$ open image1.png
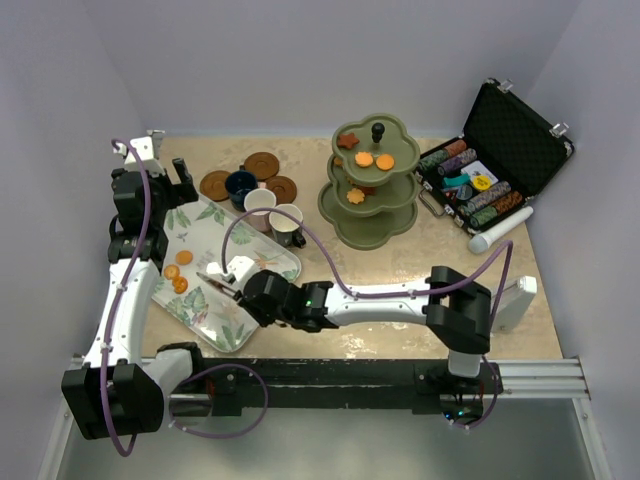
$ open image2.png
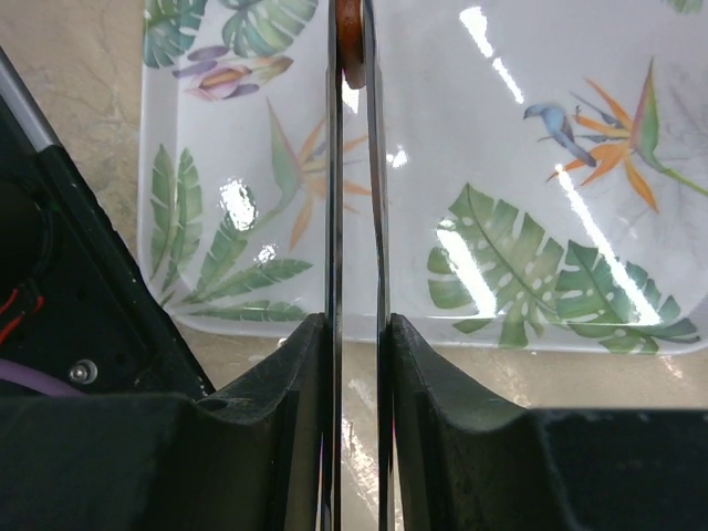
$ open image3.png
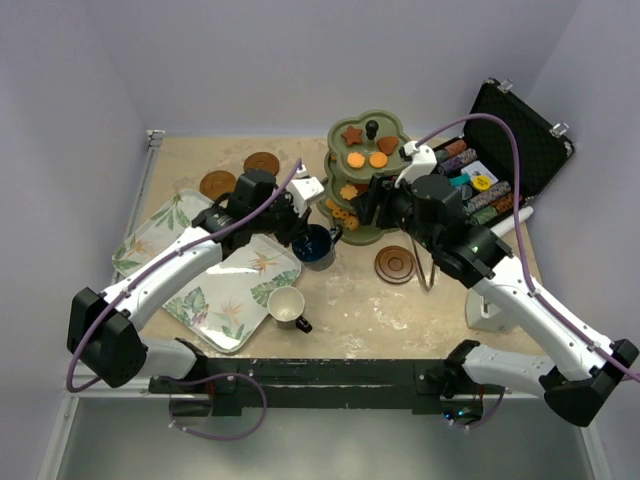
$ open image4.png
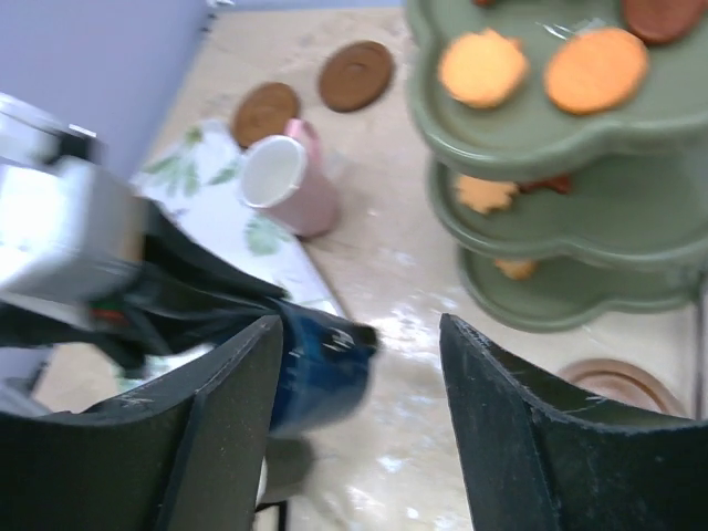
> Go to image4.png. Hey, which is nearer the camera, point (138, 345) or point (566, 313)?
Point (138, 345) is closest.
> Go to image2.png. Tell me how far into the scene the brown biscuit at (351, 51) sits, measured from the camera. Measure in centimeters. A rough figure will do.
Around 14cm.
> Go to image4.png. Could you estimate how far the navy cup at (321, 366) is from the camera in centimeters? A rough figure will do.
Roughly 26cm.
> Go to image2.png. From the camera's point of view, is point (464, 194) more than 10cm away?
yes
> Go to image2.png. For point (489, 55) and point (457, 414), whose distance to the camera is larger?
point (489, 55)
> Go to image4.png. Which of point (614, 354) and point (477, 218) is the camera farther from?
Point (614, 354).
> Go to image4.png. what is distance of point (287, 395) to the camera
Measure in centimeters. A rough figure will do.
Its depth is about 25cm.
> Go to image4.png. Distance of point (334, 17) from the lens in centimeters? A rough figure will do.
About 65cm from the camera.
